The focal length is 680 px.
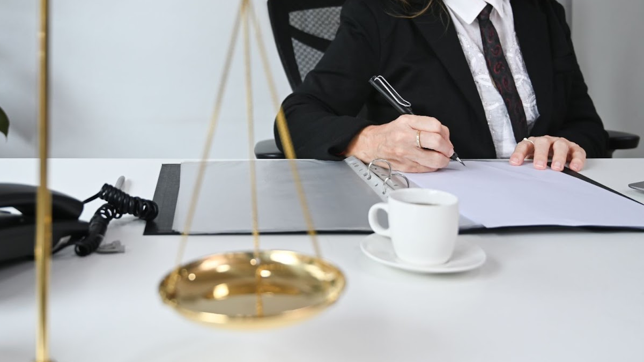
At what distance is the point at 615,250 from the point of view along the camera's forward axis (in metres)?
0.72

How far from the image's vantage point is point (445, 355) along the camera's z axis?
0.48m

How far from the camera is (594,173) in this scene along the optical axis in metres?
1.15

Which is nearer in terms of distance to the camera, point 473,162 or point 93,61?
point 473,162

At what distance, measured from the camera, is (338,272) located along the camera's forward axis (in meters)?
0.45

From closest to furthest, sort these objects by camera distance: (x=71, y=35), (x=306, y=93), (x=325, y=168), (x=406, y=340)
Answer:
1. (x=406, y=340)
2. (x=325, y=168)
3. (x=306, y=93)
4. (x=71, y=35)

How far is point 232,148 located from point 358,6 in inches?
52.8

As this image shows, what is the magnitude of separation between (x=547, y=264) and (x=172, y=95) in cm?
222

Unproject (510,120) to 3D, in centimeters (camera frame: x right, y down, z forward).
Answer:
(41, -13, 150)

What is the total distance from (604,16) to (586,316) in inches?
87.9

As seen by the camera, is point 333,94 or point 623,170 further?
point 333,94

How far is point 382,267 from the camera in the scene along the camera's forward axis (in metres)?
0.66

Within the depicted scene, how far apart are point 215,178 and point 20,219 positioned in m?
0.42

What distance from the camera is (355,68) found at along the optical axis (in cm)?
150

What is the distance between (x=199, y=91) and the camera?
271cm

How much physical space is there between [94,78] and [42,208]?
2.43 meters

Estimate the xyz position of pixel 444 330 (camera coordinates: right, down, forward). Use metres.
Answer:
(0.09, 0.11, 0.52)

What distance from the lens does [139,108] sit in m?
2.71

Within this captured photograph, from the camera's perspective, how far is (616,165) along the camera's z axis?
1.22m

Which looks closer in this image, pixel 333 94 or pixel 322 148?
pixel 322 148

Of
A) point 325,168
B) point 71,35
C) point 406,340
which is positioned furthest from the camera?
point 71,35

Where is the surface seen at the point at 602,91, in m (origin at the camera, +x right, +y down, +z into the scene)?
(1.05, -0.33, 2.59)

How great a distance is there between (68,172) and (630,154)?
83.4 inches
